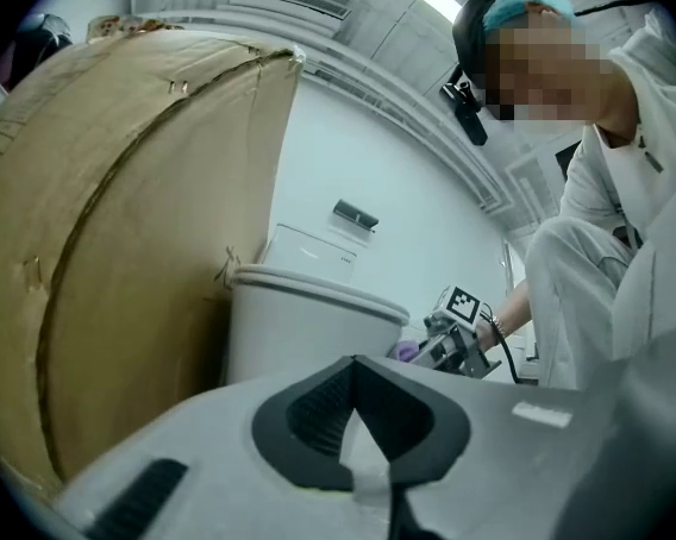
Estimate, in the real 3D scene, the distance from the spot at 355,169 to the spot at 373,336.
~1.36 m.
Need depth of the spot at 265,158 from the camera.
~0.26 m.
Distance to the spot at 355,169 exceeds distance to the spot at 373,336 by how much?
~1.04 m.
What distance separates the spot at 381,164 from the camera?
~1.44 m.
